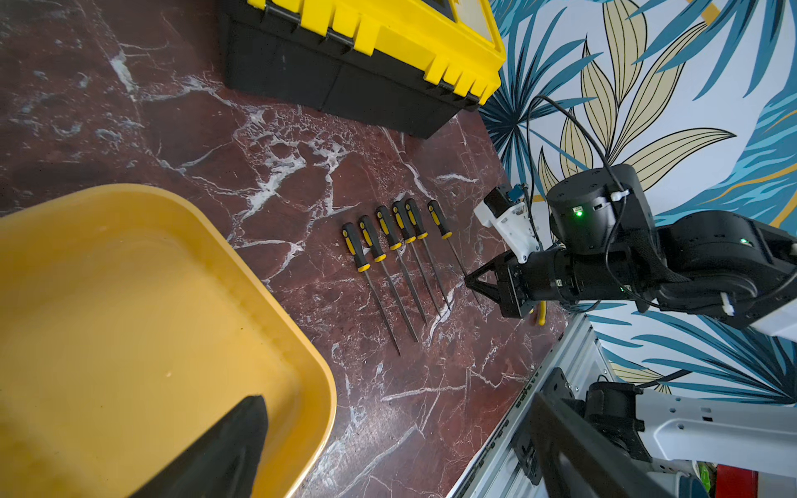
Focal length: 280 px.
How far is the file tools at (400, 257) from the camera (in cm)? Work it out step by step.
Physical size ≈ 17.3 cm
Edges: (380, 205), (426, 324)
Size in the image = sqrt((426 - 380)^2 + (324 - 205)^2) = 128 px
Depth = focal length * physical size / size in the image = 280 * 17.3 / 128 = 37.8 cm
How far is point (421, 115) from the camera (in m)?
0.452
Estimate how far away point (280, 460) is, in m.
0.238
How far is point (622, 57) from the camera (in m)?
0.517
